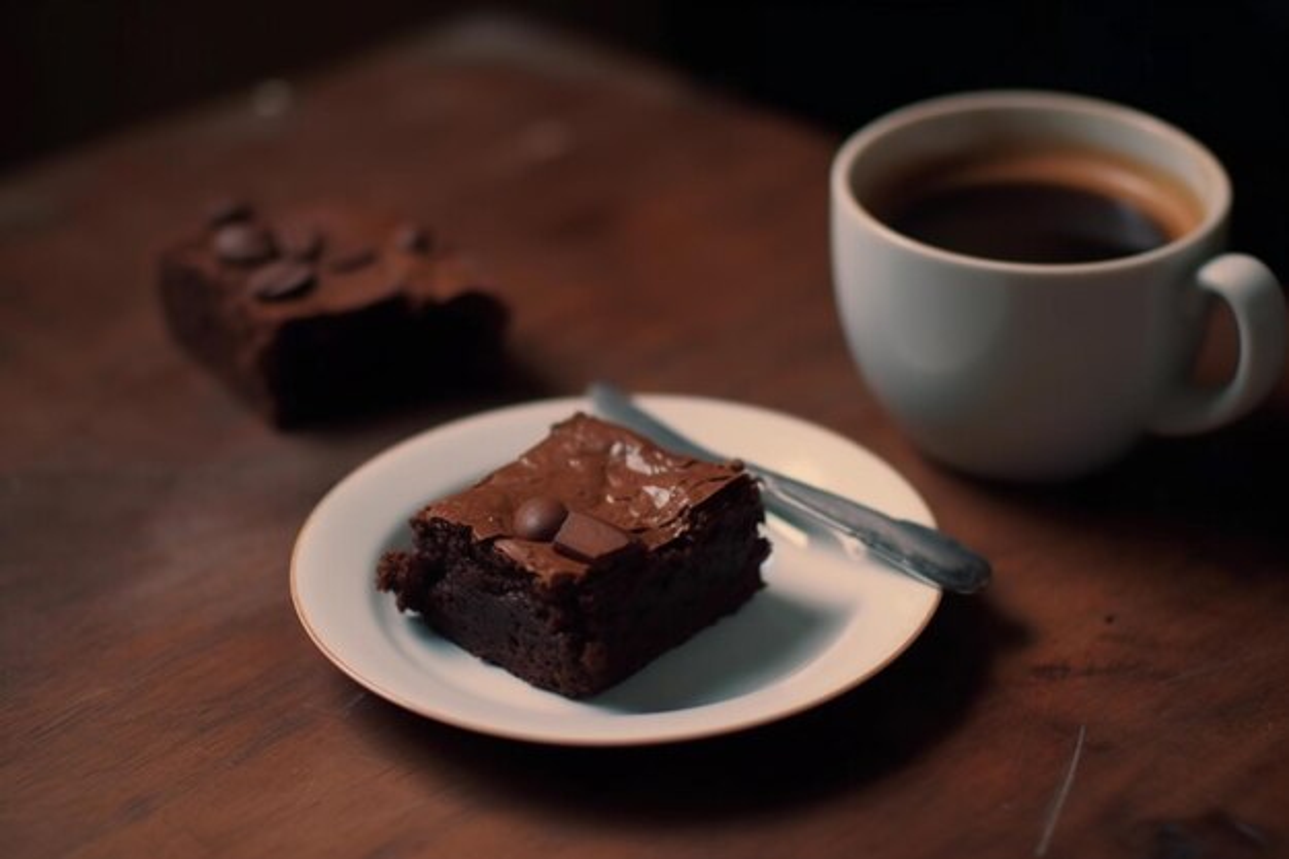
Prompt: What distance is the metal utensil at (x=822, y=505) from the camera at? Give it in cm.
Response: Around 66.8 cm

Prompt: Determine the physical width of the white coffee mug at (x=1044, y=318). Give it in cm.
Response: Around 11.9 cm

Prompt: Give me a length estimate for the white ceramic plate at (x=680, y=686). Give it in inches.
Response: Around 6.1 in

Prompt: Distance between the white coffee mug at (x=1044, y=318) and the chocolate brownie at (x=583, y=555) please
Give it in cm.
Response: Around 13.9 cm

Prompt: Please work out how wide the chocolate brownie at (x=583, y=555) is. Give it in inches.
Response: Around 2.5 in

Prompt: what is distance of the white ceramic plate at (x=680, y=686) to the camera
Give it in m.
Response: Around 0.628 m

